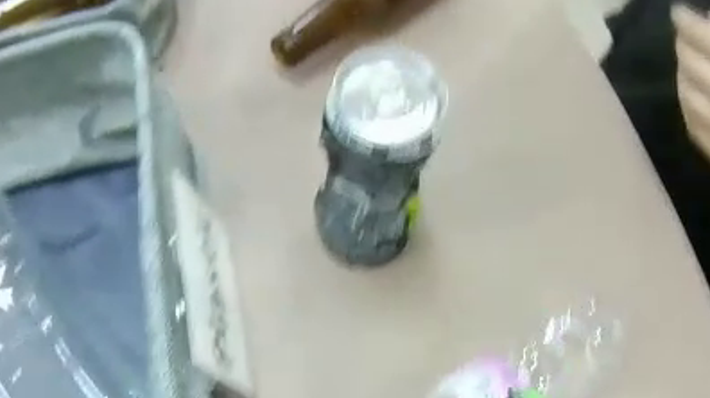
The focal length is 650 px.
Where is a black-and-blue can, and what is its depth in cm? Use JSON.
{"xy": [379, 158], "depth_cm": 28.7}
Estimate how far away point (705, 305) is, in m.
0.374
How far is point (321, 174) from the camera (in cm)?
42.6
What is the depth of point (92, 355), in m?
0.360
